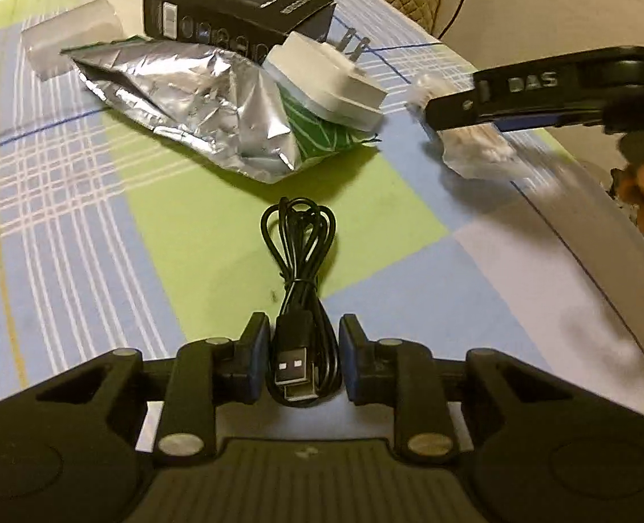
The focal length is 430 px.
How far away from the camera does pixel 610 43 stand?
56.2 cm

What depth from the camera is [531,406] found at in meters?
0.069

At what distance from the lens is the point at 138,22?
29.2 centimetres

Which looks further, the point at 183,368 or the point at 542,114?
the point at 542,114

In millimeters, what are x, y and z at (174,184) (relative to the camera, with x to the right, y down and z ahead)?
(-78, -40, 213)

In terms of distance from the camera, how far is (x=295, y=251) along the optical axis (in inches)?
7.24

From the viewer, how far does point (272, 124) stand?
198 mm

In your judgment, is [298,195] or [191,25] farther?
[191,25]

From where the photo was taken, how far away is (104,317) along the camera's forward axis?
6.61 inches

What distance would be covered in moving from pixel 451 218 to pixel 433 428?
18.6cm

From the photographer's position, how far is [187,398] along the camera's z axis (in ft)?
0.253

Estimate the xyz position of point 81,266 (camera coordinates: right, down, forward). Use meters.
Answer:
(-0.112, 0.005, 0.178)

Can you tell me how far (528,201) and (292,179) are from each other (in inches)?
6.19

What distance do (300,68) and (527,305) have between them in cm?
18.1

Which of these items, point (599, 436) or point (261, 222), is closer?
point (599, 436)

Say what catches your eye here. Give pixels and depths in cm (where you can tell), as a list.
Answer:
- checked tabletop (32, 212): 18.6 cm
- black cable (299, 258)
- foil pouch (198, 104): 21.1 cm

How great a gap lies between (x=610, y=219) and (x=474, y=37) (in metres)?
0.724

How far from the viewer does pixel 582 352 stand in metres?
0.202
